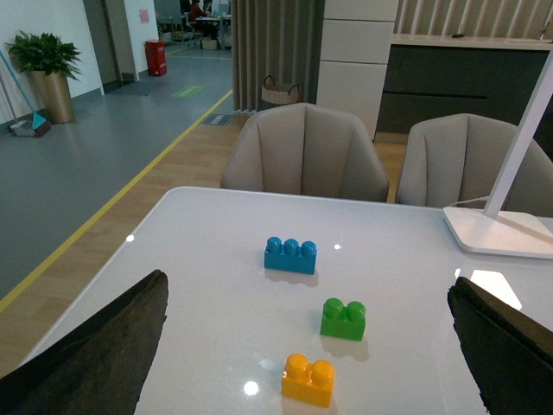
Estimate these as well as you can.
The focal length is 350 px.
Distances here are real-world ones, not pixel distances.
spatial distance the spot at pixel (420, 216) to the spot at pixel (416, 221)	1.1 in.
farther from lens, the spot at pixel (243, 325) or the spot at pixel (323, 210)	The spot at pixel (323, 210).
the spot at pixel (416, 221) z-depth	32.4 in.
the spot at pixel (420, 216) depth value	33.2 in.
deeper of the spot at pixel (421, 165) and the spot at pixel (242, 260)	The spot at pixel (421, 165).
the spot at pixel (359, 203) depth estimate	35.0 in.
